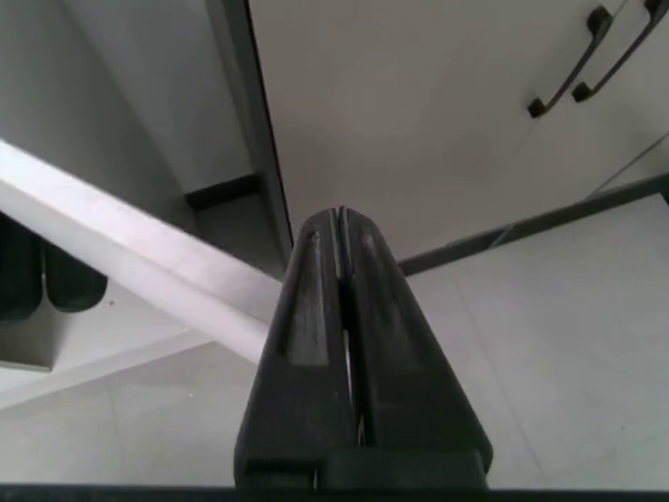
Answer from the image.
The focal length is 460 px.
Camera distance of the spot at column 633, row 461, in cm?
about 97.5 cm
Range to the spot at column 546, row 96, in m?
about 0.470 m
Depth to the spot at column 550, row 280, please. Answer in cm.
about 107.7 cm
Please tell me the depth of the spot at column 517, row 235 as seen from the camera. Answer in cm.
about 104.7 cm
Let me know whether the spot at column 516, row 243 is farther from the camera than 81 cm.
yes
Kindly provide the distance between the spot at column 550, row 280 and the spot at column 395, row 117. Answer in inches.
about 32.5 in
